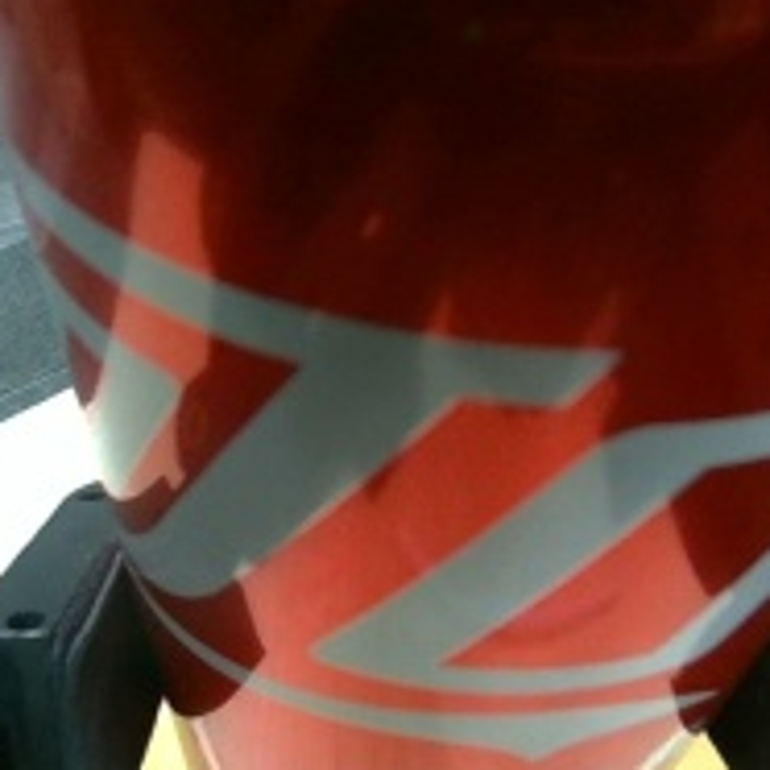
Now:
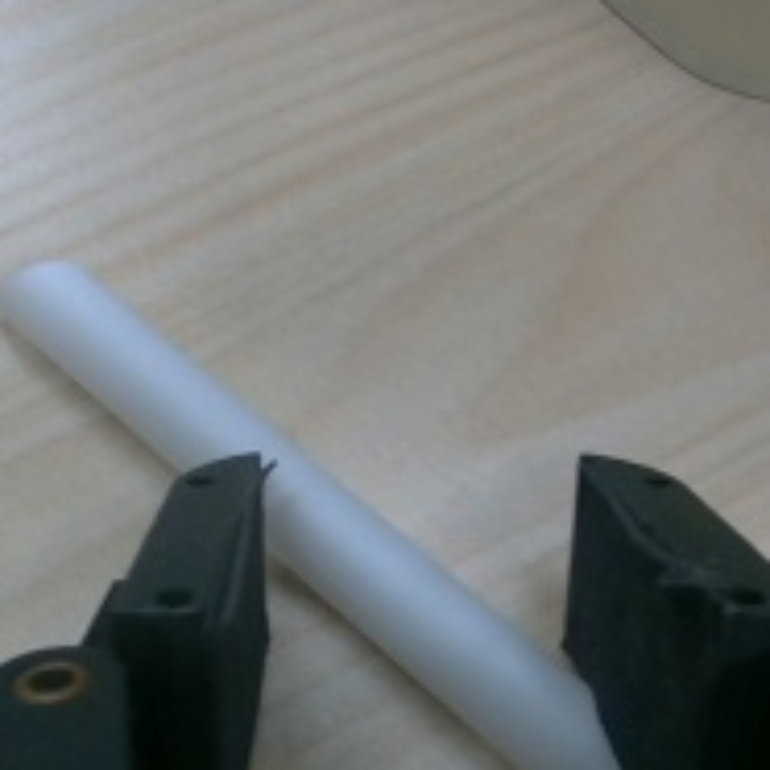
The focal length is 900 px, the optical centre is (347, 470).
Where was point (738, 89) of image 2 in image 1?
out of view
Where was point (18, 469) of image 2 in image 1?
out of view
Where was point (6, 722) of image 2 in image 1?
on the gripper
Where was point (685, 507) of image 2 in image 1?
on the gripper
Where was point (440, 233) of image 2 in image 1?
out of view
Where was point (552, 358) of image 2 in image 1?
out of view
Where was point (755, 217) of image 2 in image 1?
out of view
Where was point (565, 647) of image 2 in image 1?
out of view
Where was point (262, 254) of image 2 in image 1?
out of view
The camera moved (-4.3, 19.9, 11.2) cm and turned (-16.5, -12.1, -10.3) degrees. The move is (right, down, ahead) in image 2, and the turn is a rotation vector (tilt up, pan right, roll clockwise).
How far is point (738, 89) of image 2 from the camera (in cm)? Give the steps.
Match in image 1: out of view, so can't triangulate
Depth by eye ≈ 15.2 cm
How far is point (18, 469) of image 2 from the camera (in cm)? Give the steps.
Match in image 1: out of view, so can't triangulate
Depth by eye ≈ 12.0 cm
